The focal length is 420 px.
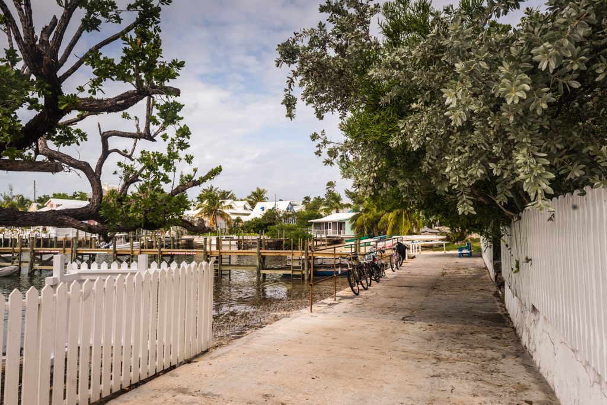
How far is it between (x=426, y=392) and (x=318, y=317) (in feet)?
15.3

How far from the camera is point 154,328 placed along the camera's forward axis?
17.6ft

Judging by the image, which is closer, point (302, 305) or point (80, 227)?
point (80, 227)

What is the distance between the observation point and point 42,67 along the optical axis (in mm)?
4516

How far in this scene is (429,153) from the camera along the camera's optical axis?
490cm

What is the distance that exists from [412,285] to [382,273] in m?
2.61

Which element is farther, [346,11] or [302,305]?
[302,305]

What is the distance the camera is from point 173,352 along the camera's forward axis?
572cm

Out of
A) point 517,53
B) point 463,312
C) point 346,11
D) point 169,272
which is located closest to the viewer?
point 517,53

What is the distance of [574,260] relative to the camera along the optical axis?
12.8 feet

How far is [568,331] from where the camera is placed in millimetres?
4117

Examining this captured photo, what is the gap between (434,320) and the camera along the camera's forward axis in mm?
8961

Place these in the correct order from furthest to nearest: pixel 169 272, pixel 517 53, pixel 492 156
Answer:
pixel 169 272 → pixel 492 156 → pixel 517 53

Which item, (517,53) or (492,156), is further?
(492,156)

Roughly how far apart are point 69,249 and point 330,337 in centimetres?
3777

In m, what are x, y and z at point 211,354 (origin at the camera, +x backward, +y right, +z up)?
(-6.36, -1.41, -2.32)

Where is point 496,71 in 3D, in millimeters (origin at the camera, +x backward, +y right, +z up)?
(-3746, 1739, 1178)

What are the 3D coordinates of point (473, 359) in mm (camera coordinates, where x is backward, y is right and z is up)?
(-6219, 2541, -2345)

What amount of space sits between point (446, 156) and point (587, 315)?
208 cm

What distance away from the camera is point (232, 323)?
46.4ft

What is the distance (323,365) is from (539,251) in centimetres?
328

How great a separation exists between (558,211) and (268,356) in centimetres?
431

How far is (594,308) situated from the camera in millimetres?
3320
